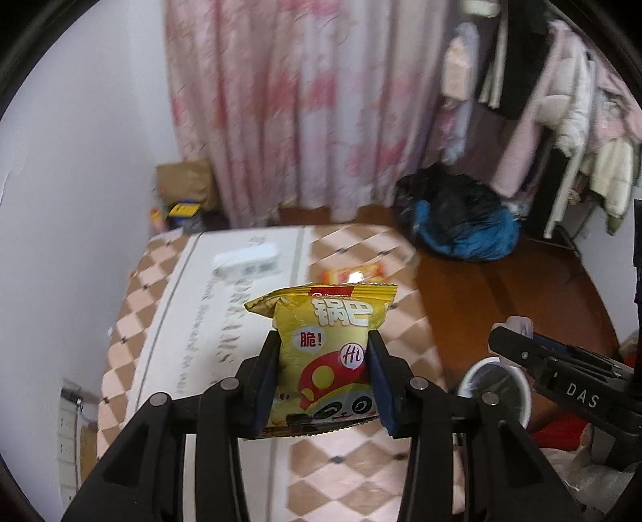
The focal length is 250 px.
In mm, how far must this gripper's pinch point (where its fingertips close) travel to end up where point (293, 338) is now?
28

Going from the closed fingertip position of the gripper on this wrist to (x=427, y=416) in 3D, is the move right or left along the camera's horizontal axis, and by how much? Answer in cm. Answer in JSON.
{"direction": "right", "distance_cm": 3.1}

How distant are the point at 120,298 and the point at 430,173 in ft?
4.784

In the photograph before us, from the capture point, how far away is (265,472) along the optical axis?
22.9 centimetres

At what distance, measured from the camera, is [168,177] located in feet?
3.046

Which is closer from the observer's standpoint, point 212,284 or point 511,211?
point 212,284

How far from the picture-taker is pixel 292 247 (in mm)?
471

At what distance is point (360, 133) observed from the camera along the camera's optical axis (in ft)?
2.852

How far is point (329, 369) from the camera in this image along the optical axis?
0.326 feet

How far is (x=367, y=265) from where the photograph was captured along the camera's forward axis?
0.425m

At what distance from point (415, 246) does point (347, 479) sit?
1.052 m

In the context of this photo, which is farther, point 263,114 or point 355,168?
point 355,168

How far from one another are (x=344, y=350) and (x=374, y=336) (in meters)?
0.018

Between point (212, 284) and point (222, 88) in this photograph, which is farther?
point (222, 88)

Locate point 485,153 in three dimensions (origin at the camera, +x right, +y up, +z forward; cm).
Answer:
(92.3, 67.6, 105.0)

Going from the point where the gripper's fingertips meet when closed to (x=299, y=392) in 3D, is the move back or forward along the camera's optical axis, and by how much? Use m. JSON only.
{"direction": "back", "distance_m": 0.033}

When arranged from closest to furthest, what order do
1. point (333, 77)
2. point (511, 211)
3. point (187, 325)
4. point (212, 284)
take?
point (187, 325), point (212, 284), point (333, 77), point (511, 211)

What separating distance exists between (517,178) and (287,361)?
1138 millimetres

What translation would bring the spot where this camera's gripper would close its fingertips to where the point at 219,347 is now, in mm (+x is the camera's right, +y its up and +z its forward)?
(-157, -78, 207)

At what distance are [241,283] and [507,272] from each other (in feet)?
4.197

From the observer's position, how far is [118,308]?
0.671 m

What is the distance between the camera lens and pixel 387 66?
2.313 ft

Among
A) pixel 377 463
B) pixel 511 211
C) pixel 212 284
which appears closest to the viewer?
pixel 377 463

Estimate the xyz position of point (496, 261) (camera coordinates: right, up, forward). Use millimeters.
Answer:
(935, 62, 1078)

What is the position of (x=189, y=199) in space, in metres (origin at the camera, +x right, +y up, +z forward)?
(-0.627, 0.347, 1.005)

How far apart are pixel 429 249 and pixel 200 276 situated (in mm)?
1018

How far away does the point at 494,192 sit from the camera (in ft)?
2.934
